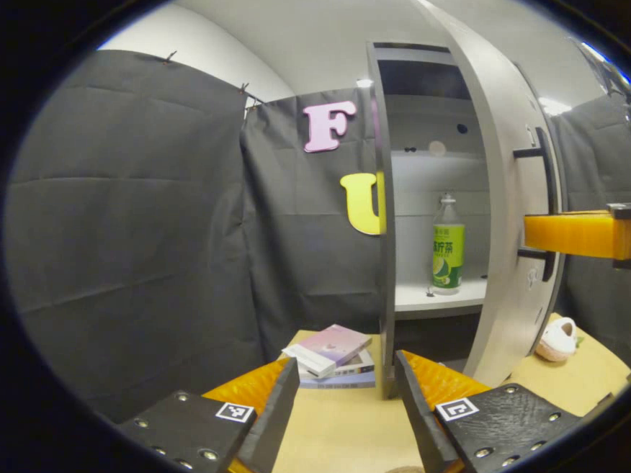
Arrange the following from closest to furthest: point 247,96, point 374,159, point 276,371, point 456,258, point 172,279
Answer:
point 276,371, point 456,258, point 172,279, point 374,159, point 247,96

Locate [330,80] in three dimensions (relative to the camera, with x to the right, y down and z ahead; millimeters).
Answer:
(141, -2470, 2508)

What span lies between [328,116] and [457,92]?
0.728 metres

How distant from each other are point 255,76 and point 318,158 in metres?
1.832

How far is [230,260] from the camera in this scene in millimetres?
969

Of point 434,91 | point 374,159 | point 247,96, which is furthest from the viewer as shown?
point 247,96

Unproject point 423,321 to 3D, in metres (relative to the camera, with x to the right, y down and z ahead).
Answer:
(0.337, 0.311, 0.631)

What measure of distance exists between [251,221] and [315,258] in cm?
36.5

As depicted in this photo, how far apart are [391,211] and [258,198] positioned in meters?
0.814

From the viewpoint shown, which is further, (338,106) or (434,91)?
(338,106)

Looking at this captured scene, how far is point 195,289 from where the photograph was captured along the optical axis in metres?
0.809

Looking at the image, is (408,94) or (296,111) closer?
(408,94)

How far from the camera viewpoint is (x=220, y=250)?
0.937m

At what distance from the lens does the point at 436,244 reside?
1.360 ft

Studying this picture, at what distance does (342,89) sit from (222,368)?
1.753 metres

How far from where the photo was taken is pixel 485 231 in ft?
1.939

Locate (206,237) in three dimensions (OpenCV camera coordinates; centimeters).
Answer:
(-45.9, 0.4, 89.0)

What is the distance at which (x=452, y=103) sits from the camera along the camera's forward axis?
1.817ft

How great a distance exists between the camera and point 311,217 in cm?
101.7

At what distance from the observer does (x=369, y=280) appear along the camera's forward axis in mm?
935

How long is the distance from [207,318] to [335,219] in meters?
0.735

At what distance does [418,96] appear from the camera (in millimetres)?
580

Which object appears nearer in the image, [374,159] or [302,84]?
[374,159]
